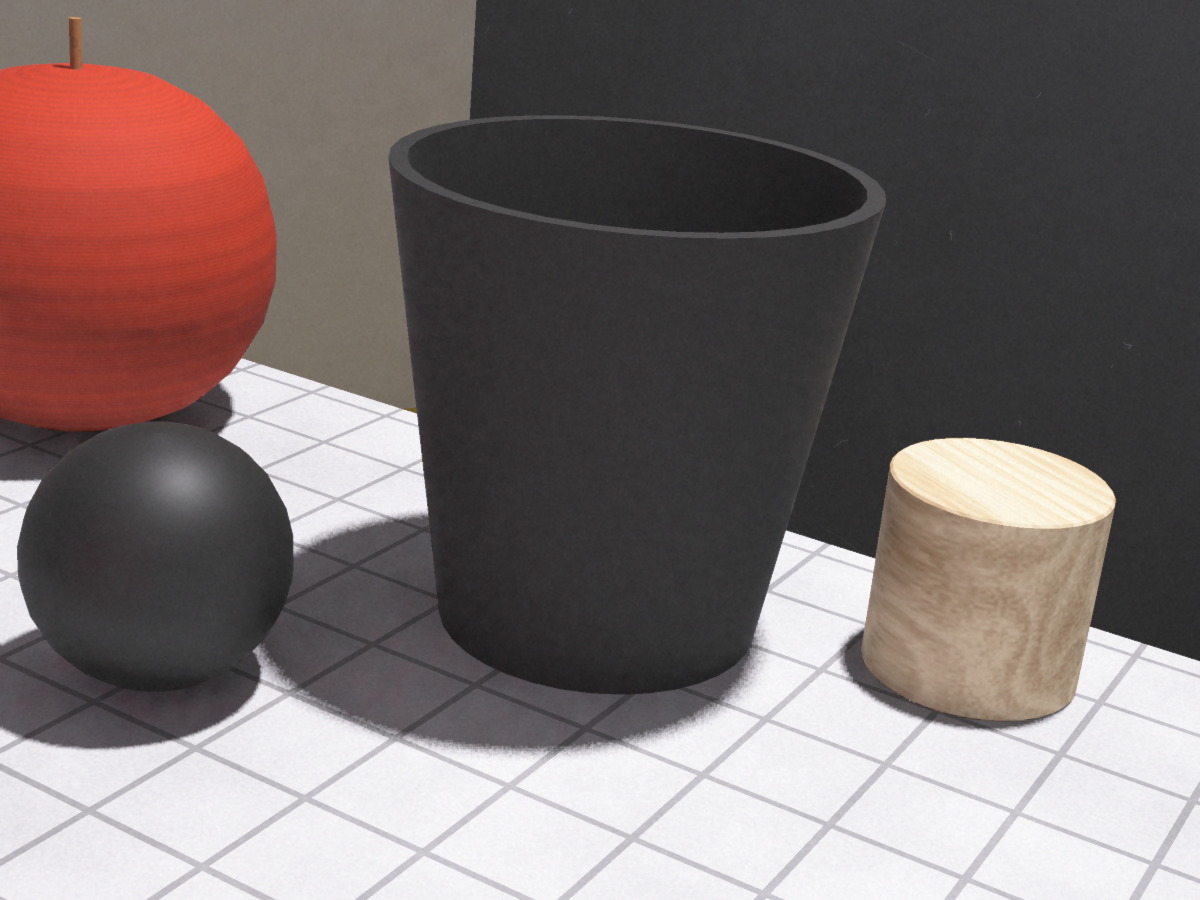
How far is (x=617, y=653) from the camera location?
11.65 inches

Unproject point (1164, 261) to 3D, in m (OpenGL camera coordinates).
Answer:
(0.188, 0.063, -0.598)

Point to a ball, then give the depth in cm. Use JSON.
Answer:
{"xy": [155, 556], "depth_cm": 26.5}

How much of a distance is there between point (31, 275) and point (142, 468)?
0.294 ft

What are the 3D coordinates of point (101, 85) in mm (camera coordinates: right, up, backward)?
(-100, 73, -360)

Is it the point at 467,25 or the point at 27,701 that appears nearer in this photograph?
the point at 27,701

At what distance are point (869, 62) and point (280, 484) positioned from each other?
13.41 inches

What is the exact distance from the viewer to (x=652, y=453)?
0.908 feet

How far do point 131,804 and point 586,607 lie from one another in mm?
77

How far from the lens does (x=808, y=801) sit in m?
0.275

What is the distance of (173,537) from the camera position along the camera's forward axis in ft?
0.874

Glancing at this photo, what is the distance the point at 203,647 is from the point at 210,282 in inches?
4.27

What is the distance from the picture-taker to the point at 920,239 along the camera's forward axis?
0.641 meters

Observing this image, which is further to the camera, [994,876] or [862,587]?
[862,587]

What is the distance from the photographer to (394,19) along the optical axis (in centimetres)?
269.9

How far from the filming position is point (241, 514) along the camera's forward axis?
0.274 m

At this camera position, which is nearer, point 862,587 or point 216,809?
point 216,809

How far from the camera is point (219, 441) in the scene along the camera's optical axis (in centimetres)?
28.2
